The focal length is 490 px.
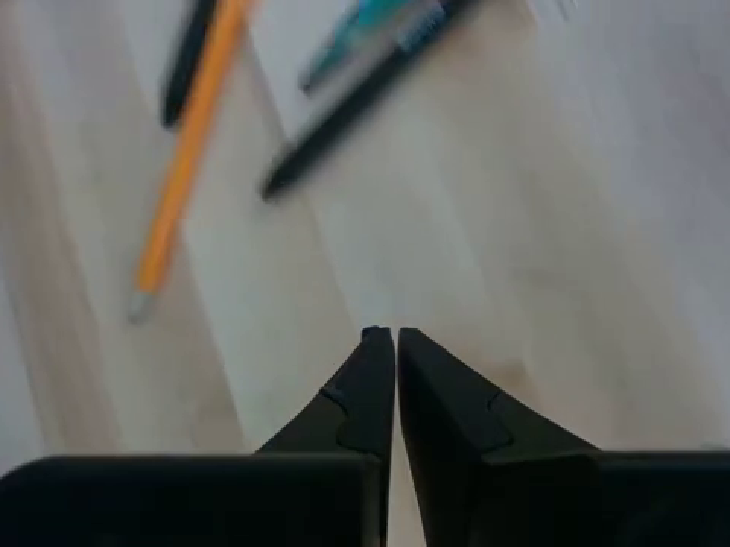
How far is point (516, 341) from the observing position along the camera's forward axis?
142mm

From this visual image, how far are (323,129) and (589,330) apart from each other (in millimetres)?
100

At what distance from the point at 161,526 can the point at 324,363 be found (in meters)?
0.12

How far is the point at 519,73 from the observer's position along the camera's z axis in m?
0.15

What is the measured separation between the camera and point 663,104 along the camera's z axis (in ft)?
0.46

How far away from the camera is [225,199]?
0.17 meters

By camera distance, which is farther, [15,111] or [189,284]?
[15,111]

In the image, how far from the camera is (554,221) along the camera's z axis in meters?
0.14

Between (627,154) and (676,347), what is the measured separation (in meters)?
0.06

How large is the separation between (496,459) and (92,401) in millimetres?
163

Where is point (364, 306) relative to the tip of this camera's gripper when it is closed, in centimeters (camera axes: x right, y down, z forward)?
(-0.9, -0.8, 4.4)

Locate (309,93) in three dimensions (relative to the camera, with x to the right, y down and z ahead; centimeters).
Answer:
(-1.9, -6.1, 16.7)

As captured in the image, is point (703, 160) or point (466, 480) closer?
point (466, 480)

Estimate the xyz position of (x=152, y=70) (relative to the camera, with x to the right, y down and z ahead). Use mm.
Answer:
(-80, -76, 184)

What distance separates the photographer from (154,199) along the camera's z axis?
0.580 feet

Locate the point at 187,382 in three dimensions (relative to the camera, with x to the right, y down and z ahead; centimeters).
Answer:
(-5.9, 3.6, 16.5)

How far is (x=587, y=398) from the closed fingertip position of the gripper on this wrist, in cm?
6.0

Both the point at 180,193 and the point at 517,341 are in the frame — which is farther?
the point at 180,193

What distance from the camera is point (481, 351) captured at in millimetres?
144

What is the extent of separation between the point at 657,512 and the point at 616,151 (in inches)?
5.02

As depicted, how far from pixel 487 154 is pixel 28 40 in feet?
0.64

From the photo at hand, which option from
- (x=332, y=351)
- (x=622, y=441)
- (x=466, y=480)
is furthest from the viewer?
(x=332, y=351)

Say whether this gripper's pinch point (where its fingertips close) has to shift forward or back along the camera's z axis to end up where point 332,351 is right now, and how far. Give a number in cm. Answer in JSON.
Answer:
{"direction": "forward", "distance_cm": 4.5}

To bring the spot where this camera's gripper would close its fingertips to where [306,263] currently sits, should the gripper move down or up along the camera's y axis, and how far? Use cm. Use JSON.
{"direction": "up", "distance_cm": 2.2}

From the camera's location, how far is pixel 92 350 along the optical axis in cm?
17.5

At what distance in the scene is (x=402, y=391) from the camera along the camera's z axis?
9.2 centimetres

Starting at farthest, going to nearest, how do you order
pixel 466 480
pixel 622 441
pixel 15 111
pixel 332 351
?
1. pixel 15 111
2. pixel 332 351
3. pixel 622 441
4. pixel 466 480
